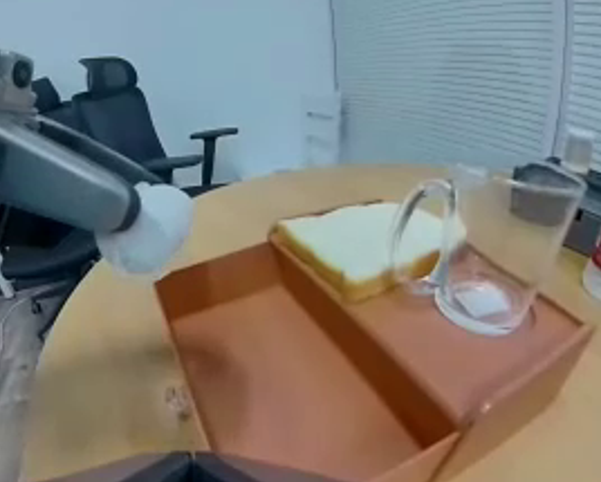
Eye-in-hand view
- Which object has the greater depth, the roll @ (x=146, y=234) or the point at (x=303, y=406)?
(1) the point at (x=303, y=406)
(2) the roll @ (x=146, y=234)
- 1
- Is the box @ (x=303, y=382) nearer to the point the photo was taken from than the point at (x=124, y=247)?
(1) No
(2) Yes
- 1
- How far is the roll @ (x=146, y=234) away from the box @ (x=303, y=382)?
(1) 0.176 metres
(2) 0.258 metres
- 1
